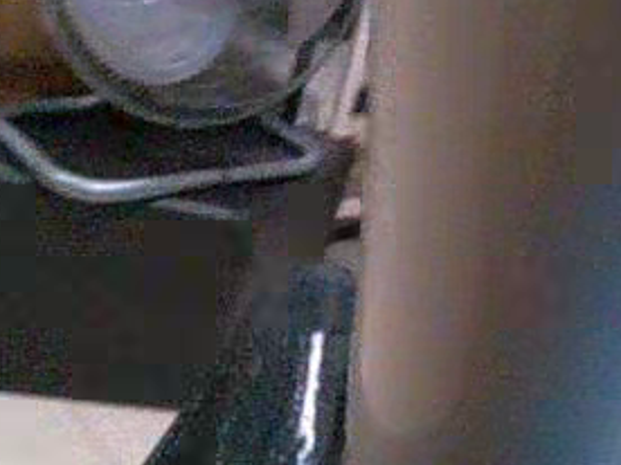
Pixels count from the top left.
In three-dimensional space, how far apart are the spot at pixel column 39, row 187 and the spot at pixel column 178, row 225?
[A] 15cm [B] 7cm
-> [A]
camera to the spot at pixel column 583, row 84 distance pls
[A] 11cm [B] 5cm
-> [B]
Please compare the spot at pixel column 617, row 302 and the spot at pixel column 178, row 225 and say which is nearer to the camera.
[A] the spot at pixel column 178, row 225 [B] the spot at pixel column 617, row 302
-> [B]
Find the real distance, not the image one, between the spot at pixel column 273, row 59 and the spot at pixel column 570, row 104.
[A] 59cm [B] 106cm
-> [B]
